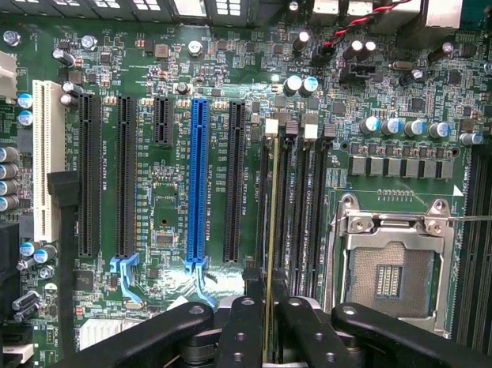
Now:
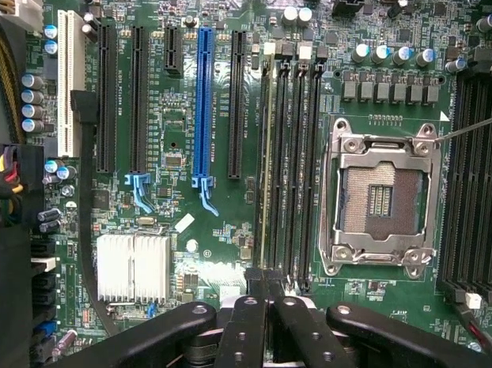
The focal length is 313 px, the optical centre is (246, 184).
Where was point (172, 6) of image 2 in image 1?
[162, 71]
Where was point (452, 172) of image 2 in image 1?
[466, 251]
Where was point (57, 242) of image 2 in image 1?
[35, 327]
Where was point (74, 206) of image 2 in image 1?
[54, 288]
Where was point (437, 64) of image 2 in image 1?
[451, 135]
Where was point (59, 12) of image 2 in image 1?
[34, 82]
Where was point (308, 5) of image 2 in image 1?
[313, 72]
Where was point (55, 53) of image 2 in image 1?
[30, 125]
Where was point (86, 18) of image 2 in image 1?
[65, 88]
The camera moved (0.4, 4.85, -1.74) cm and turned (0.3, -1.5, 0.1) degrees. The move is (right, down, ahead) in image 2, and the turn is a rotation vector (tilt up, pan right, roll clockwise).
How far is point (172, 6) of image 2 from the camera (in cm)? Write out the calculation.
Same point in image 1: (162, 71)
Lens distortion: small
With the camera's turn undone = (162, 71) rotated by (-0.3, 1.5, -0.1) degrees = (171, 74)
Shift in y = 74 − 6 = 68 px
Pixels from centre = 74 − 184 = -110 px
Depth = (focal length × move down − pixels from centre × move ahead) ÷ shift = (313 × 4.85 − (-110) × (-1.74)) ÷ 68 = (1518.05 − 191.4) ÷ 68 = 1326.65 ÷ 68 = 19.5 cm
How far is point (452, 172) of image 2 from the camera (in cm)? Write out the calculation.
Same point in image 1: (466, 251)
Lens distortion: small
With the camera's turn undone = (466, 251) rotated by (-0.3, 1.5, -0.1) degrees = (479, 254)
Shift in y = 254 − 172 = 82 px
Pixels from centre = 254 − 184 = 70 px
Depth = (focal length × move down − pixels from centre × move ahead) ÷ shift = (313 × 4.85 − 70 × (-1.74)) ÷ 82 = (1518.05 − (-121.8)) ÷ 82 = 1639.85 ÷ 82 = 20.0 cm
